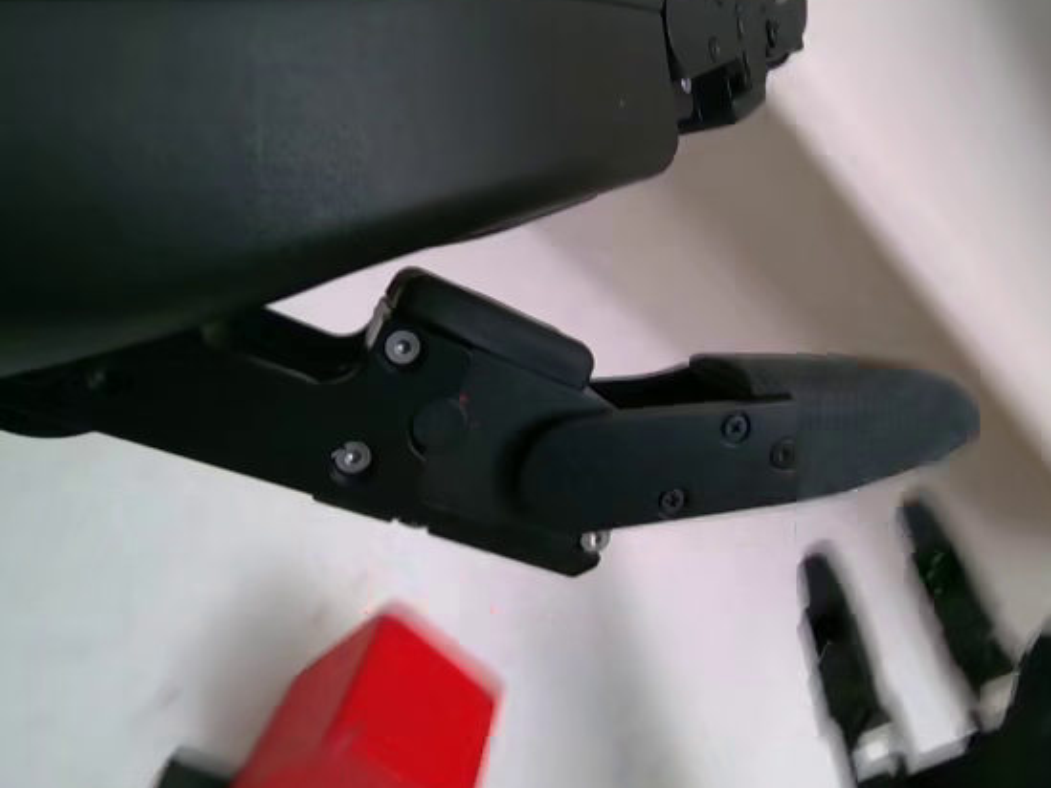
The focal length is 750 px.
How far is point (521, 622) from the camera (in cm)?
30.1
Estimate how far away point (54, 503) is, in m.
0.19
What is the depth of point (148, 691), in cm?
17.8
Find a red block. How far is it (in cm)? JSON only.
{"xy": [389, 716], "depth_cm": 17.3}
